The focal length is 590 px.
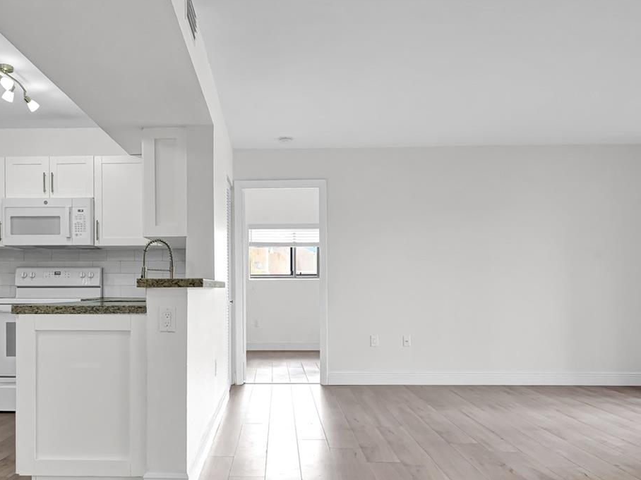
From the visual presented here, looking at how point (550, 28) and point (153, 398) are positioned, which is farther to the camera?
point (550, 28)

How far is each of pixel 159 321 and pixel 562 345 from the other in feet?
15.8

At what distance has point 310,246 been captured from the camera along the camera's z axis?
1008 cm

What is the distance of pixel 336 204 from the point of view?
6190mm

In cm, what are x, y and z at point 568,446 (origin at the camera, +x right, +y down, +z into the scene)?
(154, 130, 377)

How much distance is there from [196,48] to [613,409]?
14.2ft

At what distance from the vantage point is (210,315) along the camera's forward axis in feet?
12.0

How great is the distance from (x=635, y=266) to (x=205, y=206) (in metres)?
4.64

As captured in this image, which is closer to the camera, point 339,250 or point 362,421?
point 362,421

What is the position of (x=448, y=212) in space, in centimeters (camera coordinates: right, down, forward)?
(129, -27, 627)

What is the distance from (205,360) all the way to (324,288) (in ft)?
8.95

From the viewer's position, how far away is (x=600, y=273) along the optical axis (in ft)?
20.7

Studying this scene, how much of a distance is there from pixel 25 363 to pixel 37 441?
1.24 feet

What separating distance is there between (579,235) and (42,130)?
532 cm

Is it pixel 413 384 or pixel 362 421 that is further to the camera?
pixel 413 384

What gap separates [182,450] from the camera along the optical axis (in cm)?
262

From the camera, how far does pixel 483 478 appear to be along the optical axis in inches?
121

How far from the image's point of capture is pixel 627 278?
20.7 feet

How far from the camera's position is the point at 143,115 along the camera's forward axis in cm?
359

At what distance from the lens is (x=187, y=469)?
264 centimetres

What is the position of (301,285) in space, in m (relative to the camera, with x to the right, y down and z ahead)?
(-0.33, 0.77, 9.87)

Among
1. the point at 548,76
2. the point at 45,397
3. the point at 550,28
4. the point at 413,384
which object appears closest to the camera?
the point at 45,397

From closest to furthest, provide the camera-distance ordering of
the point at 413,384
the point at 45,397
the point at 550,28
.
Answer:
the point at 45,397 < the point at 550,28 < the point at 413,384
